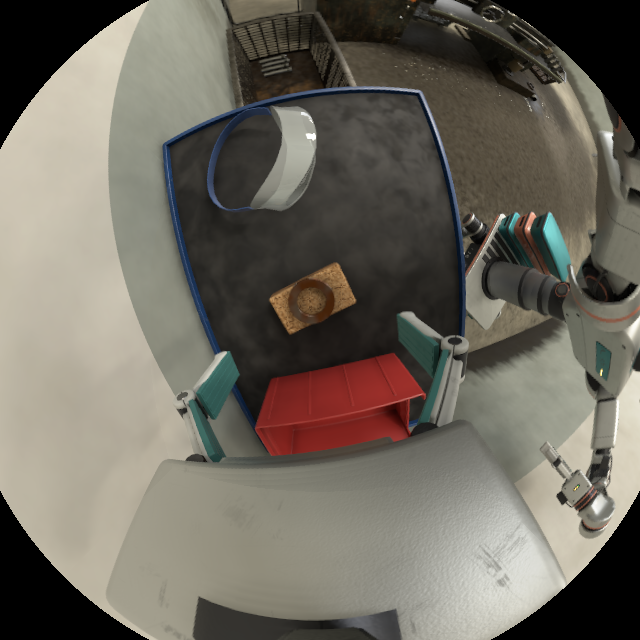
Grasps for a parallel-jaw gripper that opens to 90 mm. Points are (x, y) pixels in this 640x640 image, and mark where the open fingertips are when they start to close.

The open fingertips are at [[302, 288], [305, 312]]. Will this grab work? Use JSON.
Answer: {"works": false, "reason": "too_narrow"}

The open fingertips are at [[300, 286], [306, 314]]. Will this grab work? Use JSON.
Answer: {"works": false, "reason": "too_narrow"}

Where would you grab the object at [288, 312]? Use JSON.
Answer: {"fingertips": [[299, 270], [318, 324]]}

